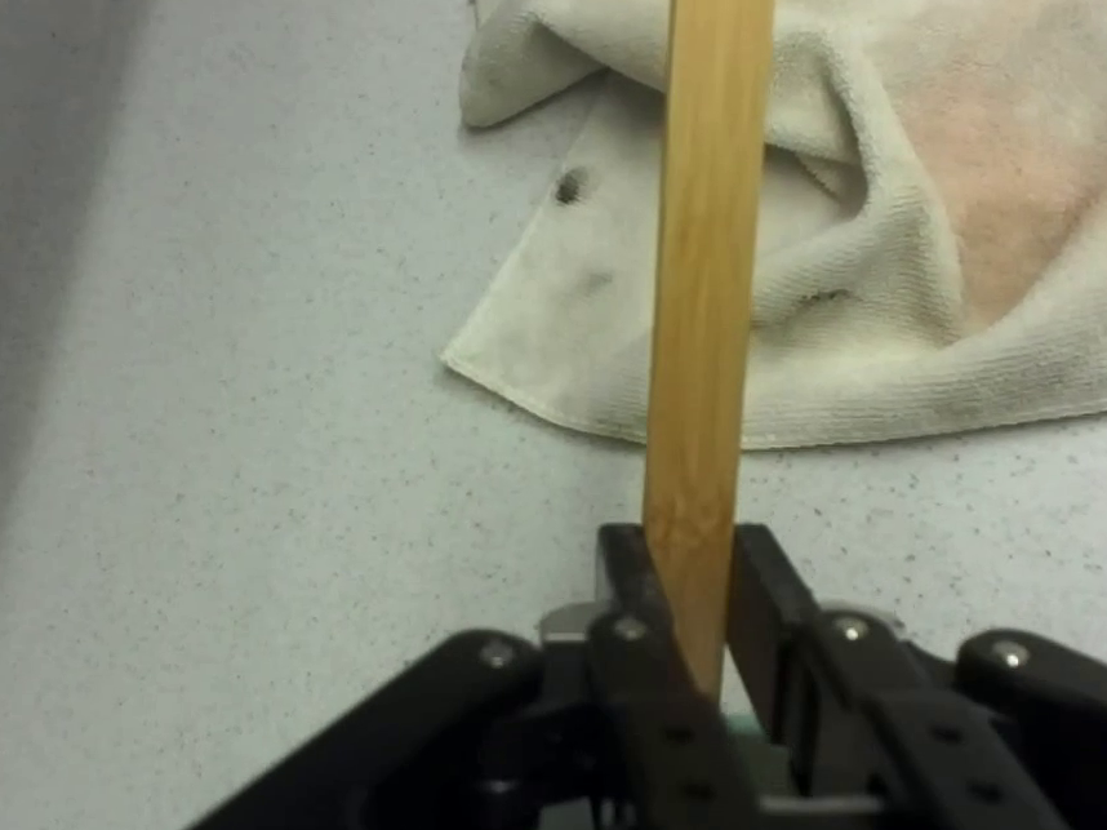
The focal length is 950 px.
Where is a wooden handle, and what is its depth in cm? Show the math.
Pixel: (711, 143)
Endpoints: (653, 344), (746, 349)
Span in pixels = √((746 - 653)² + (349 - 344)²) = 93 px
Real span ≈ 1.5 cm
Depth = focal length · real span / span in pixels = 950 · 1.5 / 93 = 15.3 cm
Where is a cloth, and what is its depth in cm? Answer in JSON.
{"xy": [1044, 247], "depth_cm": 27.3}
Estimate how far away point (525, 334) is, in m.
0.34
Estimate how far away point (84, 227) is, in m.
0.47
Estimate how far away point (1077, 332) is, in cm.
24.8
